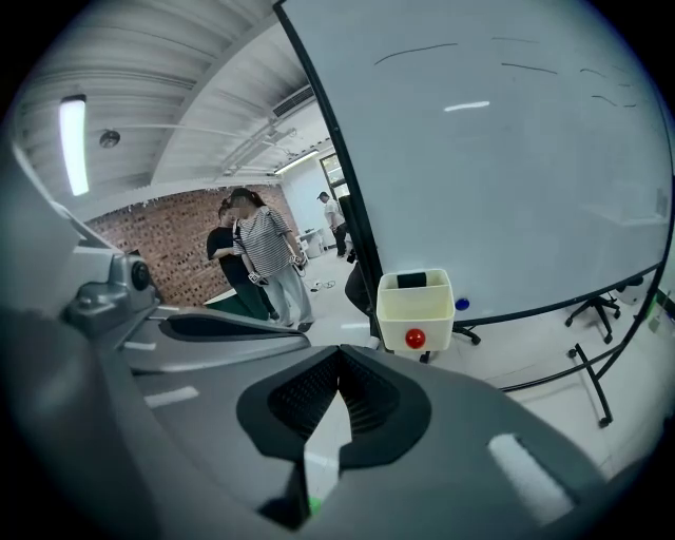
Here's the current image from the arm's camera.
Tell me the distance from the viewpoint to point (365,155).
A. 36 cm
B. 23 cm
B.
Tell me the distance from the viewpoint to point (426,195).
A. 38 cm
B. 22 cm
B.
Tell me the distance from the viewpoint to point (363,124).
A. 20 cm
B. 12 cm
A.
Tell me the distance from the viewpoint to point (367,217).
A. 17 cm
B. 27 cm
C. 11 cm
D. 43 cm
B.
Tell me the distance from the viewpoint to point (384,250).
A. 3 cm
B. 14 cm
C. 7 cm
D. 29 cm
D.
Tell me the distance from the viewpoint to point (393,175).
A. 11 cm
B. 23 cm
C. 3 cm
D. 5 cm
B.
